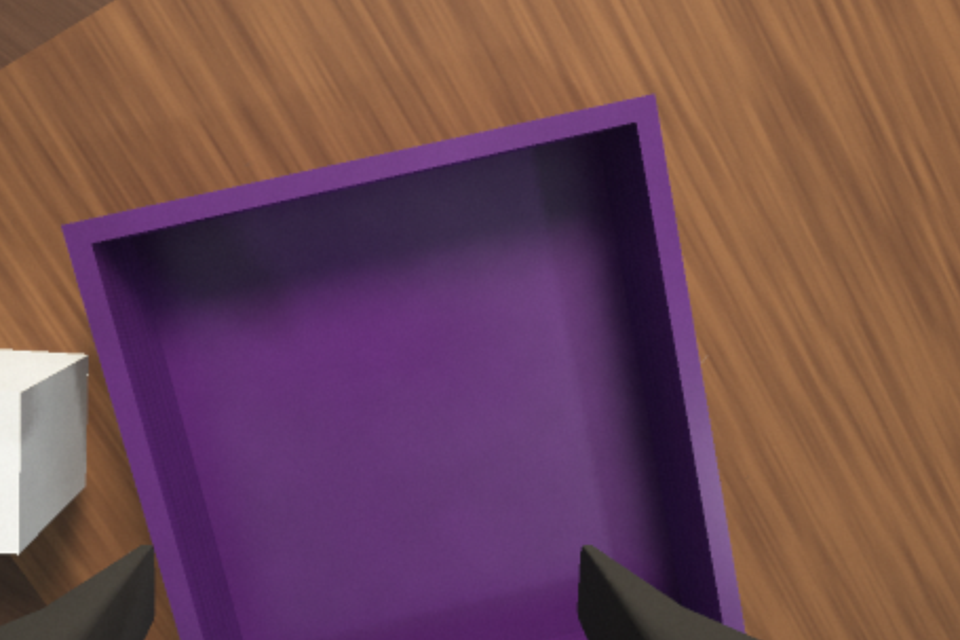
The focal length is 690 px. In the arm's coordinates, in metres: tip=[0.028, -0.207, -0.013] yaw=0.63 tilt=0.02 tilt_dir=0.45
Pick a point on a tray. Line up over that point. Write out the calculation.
Tray: at (414, 408)
Spot straight below the gripper: (368, 443)
Offset right in the image ≈ 0.015 m
Offset up in the image ≈ 0.012 m
Image right, in the arm's axes = (cos(yaw), sin(yaw)) = (cos(0.63), sin(0.63)) = (0.808, 0.589)
Image up, in the arm's axes = (-sin(yaw), cos(yaw)) = (-0.589, 0.808)
Move = offset right × image right + offset up × image up = 0.015 × (0.808, 0.589) + 0.012 × (-0.589, 0.808) = (0.005, 0.019) m
New position = tip + move = (0.028, -0.207) + (0.005, 0.019) = (0.033, -0.188) m
Length of the move = √(0.005² + 0.019²) = 0.01965 m
Lined up to begin with (within 0.02 m)? 0.01965 < 0.02, so yes
